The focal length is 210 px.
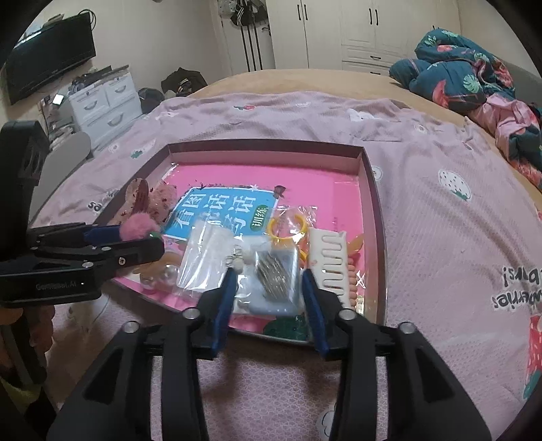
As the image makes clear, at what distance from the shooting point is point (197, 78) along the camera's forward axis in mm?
1736

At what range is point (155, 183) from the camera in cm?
28.7

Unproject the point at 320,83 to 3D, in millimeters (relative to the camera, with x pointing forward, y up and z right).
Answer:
(738, 610, 227)

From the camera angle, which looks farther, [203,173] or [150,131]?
[150,131]

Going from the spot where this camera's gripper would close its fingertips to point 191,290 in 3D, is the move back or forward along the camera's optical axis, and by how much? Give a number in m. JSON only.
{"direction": "forward", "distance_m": 0.022}

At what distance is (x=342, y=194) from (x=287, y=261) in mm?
139

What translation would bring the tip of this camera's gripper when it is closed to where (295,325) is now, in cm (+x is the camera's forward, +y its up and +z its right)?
(1.0, -3.9, 1.8)

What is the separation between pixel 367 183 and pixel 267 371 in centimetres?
20.1

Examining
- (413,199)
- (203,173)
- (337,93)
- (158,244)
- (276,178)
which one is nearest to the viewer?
(158,244)

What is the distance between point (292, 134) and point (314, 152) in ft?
0.275

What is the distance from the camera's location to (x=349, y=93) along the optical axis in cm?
59.1

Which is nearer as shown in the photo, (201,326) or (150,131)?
(201,326)

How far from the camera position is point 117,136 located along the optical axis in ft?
3.445

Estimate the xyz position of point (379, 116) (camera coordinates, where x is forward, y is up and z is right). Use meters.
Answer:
(0.372, 0.238, 0.247)

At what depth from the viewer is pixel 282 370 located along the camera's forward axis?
11.6 centimetres

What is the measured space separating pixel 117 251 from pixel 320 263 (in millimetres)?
133

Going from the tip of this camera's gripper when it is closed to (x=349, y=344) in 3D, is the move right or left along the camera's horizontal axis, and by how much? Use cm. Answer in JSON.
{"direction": "right", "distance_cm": 2.7}

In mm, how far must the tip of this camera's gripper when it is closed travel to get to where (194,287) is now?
66

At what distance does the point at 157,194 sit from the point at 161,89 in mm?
2227

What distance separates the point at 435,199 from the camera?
18.9 cm

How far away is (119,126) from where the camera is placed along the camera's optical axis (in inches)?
40.99

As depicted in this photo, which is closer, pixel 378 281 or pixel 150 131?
pixel 378 281

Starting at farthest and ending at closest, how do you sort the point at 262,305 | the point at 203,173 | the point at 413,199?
the point at 203,173
the point at 413,199
the point at 262,305

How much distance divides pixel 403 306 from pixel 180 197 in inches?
10.80

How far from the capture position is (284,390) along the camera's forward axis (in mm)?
105

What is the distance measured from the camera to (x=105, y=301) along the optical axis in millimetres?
155

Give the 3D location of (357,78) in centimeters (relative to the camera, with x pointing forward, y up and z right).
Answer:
(87.9, 81.0, 49.7)
